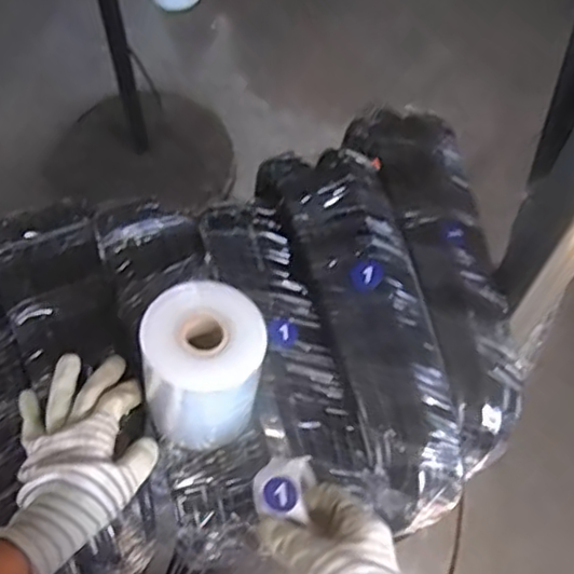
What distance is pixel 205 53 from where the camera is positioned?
195.2 cm

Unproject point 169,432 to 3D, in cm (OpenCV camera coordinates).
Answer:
(-8.8, 11.0, 51.6)

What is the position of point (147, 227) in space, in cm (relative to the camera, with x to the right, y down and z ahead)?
(-12.3, -4.9, 63.2)

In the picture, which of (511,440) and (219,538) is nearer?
(219,538)

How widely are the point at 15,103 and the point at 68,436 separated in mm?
1517

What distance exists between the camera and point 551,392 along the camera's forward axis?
1543mm

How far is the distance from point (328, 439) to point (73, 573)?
0.709ft

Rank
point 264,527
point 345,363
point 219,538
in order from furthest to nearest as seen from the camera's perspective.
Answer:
1. point 345,363
2. point 219,538
3. point 264,527

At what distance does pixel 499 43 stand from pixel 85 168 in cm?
108.3

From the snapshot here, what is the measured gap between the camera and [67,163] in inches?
64.58

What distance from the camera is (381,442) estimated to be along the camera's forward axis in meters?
0.533

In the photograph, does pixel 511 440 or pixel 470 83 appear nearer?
pixel 511 440

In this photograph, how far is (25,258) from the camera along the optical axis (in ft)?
1.972

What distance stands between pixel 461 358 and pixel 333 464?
12.9 cm

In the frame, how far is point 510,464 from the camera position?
4.828 ft

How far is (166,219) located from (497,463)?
1.080 meters

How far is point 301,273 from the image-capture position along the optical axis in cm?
60.6

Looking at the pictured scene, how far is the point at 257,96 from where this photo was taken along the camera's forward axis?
181.6cm

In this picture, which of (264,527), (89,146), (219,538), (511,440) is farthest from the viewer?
(89,146)

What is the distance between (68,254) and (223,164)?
956 millimetres

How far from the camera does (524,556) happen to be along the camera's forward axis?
1.313m

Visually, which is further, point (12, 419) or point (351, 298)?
point (351, 298)

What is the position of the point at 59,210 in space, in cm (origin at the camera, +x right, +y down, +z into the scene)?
(-21.2, -6.7, 66.7)
